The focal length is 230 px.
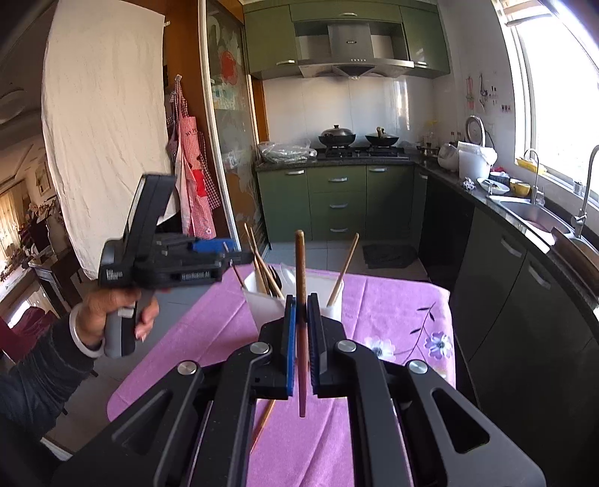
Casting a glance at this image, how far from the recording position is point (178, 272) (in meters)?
0.185

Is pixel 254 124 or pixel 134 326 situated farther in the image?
pixel 254 124

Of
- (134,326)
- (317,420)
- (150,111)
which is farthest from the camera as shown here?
(150,111)

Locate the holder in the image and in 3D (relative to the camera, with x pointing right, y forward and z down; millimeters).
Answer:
[261,299], at (-50, 318, 73)

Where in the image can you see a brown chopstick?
[300,262]

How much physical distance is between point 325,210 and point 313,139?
76.6cm

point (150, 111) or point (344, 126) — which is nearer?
point (150, 111)

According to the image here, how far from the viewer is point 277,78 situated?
182.1 cm

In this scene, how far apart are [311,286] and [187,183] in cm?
119.3

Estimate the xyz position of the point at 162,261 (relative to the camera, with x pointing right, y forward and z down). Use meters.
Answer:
(-0.120, 0.180, 0.012)

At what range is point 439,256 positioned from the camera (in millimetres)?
1291

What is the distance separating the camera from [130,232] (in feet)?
0.535

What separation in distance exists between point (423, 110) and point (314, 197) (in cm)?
150.8

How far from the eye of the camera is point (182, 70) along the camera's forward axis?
37.90 inches

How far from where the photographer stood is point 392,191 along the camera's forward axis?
1732 mm

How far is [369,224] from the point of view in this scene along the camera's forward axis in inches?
75.74

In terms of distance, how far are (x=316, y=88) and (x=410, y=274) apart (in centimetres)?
187.9

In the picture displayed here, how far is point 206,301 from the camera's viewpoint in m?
0.547

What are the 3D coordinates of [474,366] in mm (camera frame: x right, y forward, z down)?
(835, 740, 562)
